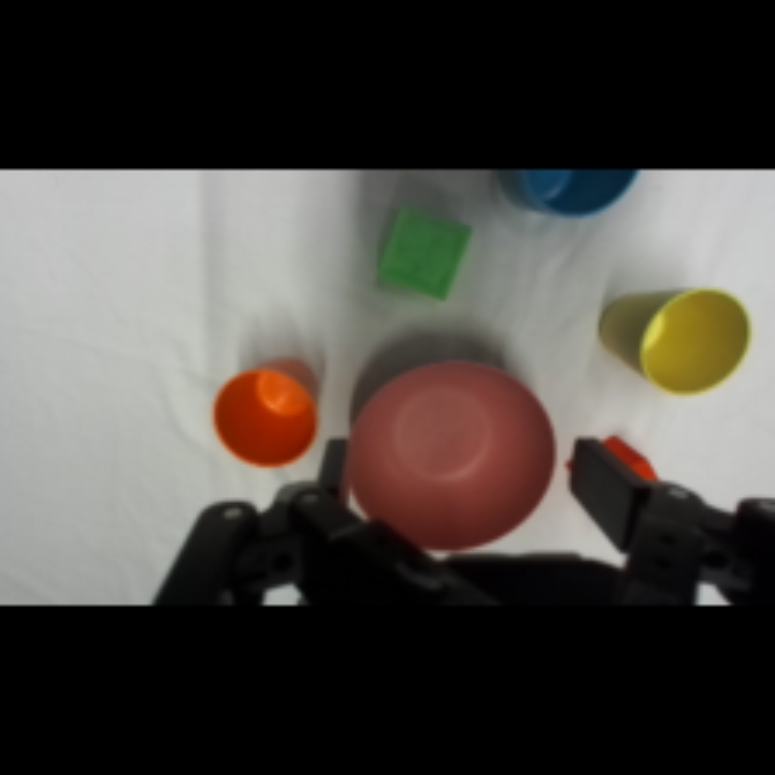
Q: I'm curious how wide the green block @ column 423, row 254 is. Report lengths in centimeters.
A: 5.7 cm.
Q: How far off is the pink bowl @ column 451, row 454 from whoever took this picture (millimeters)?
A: 410 mm.
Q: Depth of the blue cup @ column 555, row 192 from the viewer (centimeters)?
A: 34.4 cm.
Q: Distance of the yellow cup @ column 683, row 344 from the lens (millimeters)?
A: 353 mm.
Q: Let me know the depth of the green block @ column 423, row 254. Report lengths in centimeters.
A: 31.3 cm.
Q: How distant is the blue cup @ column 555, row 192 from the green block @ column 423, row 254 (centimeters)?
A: 13.0 cm.
